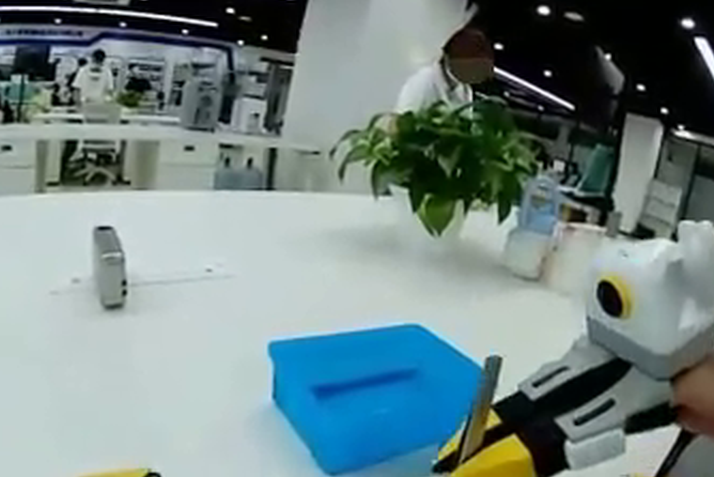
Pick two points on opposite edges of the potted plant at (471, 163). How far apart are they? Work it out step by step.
Real size ≈ 33.6 cm
Opposite edges: (371, 182), (535, 152)
Size in pixels = √((535 - 371)² + (182 - 152)²) = 167 px
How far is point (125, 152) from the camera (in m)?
4.166
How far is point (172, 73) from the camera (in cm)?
507.0
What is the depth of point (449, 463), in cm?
22.8
